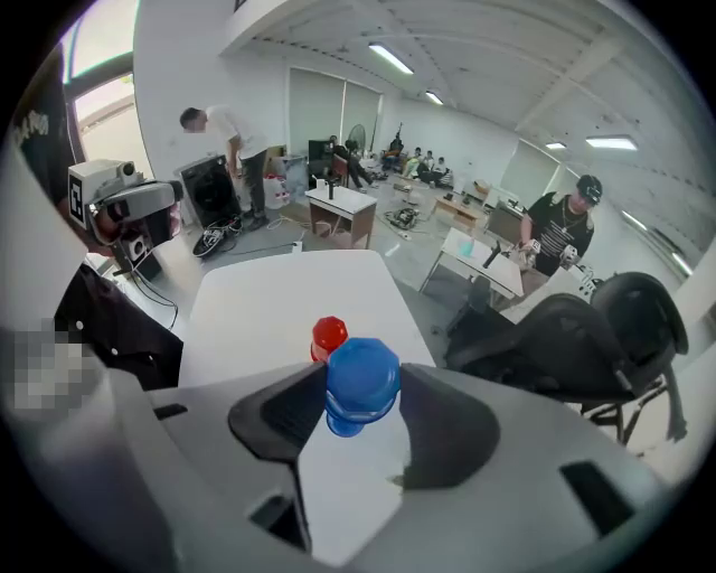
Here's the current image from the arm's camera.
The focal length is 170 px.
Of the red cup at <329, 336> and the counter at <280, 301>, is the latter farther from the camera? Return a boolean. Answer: True
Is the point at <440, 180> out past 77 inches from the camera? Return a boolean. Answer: True
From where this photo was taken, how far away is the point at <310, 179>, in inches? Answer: 119.5 inches
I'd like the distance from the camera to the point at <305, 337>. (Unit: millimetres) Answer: 360 millimetres
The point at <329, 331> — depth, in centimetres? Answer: 21.4 centimetres
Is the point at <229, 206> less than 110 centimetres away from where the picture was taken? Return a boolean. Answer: False
